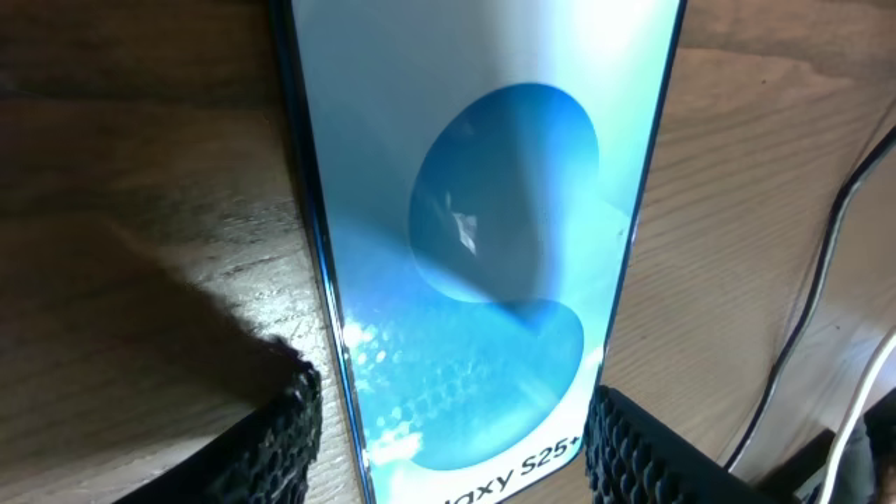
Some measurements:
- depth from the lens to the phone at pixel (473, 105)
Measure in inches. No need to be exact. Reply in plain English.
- The camera sees the phone at pixel (473, 105) at a depth of 3 inches.
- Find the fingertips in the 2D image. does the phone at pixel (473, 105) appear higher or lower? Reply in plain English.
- The phone at pixel (473, 105) is higher in the 2D image.
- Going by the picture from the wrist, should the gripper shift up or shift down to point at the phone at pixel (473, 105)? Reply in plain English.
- In the camera picture, the jaws need to travel toward the phone at pixel (473, 105) by going up.
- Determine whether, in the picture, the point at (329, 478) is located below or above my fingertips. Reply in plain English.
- The point at (329, 478) appears below the fingertips in the picture.
